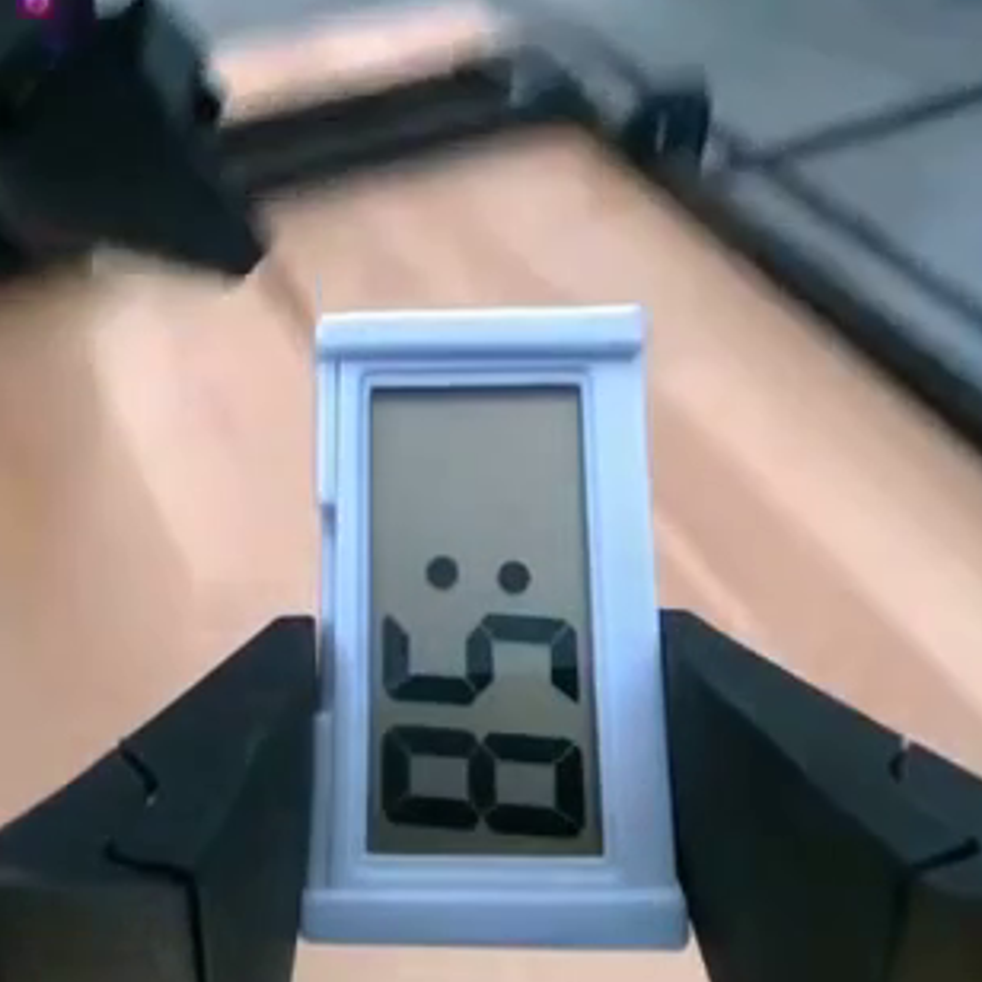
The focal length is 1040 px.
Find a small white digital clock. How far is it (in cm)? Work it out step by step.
Location: (495, 836)
Endpoints: (494, 310), (494, 942)
Span in pixels = 942 − 310 = 632 px
Actual span ≈ 6.0 cm
Depth = focal length × actual span ÷ span in pixels = 1040 × 6.0 ÷ 632 = 9.9 cm
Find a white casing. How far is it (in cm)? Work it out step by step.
Location: (393, 900)
Endpoints: (495, 310), (495, 945)
Span in pixels = 945 − 310 = 635 px
Actual span ≈ 6.0 cm
Depth = focal length × actual span ÷ span in pixels = 1040 × 6.0 ÷ 635 = 9.8 cm
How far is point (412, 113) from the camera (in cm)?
64.0
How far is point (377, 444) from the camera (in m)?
0.106
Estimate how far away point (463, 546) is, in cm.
10.2
